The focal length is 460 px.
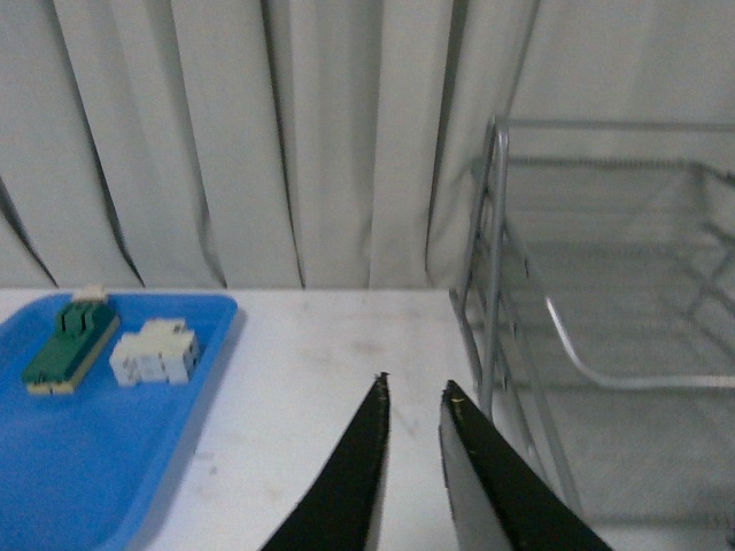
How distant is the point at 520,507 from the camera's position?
0.211 feet

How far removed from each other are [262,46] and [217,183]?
0.16 metres

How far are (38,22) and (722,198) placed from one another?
2.442 ft

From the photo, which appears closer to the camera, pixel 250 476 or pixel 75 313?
pixel 250 476

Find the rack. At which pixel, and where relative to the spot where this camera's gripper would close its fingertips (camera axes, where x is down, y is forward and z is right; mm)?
(496, 264), offset (-37, 297, 104)

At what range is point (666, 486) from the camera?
37.2 cm

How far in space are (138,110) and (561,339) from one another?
0.48m

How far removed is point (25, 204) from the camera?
559 millimetres

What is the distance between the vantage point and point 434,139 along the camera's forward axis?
503 mm

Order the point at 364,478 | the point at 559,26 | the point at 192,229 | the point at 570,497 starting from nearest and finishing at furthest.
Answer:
the point at 364,478, the point at 570,497, the point at 559,26, the point at 192,229

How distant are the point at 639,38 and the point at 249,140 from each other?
0.41 m

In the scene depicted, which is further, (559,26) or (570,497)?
(559,26)

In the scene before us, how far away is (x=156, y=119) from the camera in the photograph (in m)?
0.50

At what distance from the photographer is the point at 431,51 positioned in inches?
17.80

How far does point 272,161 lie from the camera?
524mm

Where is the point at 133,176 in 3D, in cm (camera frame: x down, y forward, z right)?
(-12.5, 53.6, -27.5)

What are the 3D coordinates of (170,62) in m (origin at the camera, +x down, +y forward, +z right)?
(-0.226, 0.466, -0.202)

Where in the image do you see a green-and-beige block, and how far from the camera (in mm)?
[72, 346], 487 mm

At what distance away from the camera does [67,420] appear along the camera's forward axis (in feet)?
1.44
